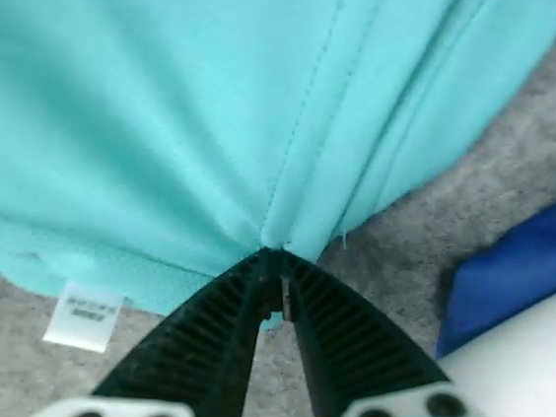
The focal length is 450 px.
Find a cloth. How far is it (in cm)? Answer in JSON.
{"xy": [246, 102], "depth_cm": 11.8}
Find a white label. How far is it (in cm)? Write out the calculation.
Location: (87, 315)
Endpoints: (54, 307), (113, 328)
Size in the image = sqrt((113 - 54)**2 + (328 - 307)**2) = 63 px
Physical size ~ 2.0 cm
Depth = focal length * physical size / size in the image = 450 * 2.0 / 63 = 14.3 cm
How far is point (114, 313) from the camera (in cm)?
15.0
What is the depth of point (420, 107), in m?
0.111
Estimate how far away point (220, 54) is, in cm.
11.3
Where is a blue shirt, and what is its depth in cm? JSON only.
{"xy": [551, 259], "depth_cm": 11.3}
